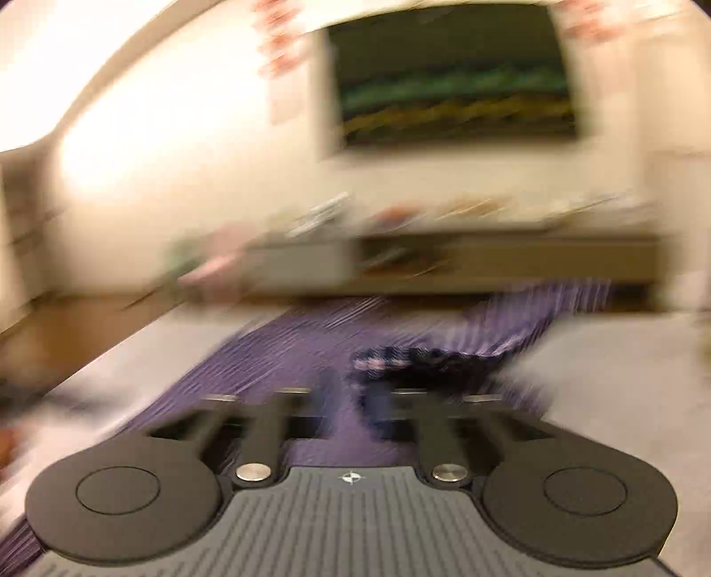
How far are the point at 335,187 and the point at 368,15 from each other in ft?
3.148

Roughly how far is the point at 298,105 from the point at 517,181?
1172 millimetres

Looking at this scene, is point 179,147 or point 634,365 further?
point 179,147

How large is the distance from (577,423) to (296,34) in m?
1.943

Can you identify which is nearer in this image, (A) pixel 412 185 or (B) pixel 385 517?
(B) pixel 385 517

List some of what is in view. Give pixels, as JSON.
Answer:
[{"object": "shirt", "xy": [311, 351]}]

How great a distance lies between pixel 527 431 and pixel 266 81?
1.932 meters

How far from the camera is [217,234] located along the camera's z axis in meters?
1.859

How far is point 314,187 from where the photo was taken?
1661 millimetres

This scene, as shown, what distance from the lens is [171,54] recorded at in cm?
145.3

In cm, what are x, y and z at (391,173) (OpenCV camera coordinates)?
(17.8, -61.6, 152.7)

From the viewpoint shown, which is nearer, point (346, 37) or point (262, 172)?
point (346, 37)

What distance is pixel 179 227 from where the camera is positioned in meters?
1.914

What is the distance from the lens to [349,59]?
51.53 inches

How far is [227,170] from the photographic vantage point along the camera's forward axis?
171.5cm

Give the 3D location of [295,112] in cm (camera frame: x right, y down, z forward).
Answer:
(-30.9, -98.4, 152.7)

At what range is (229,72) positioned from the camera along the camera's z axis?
1.477 m

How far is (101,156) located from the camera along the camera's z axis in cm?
180.6
